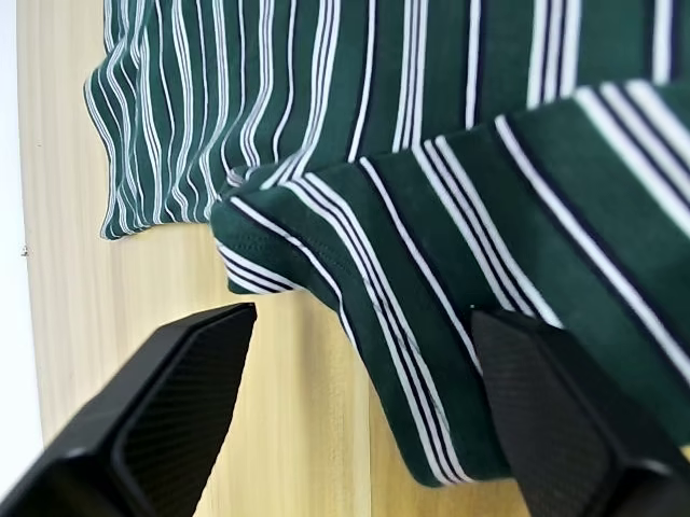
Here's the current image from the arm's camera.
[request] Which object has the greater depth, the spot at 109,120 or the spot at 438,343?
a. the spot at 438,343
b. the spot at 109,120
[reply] b
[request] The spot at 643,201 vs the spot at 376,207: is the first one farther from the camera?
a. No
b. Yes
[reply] a
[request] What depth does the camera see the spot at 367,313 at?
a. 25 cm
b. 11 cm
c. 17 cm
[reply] b
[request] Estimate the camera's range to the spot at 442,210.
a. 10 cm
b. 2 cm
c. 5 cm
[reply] a
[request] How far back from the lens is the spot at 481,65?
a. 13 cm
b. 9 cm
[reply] b
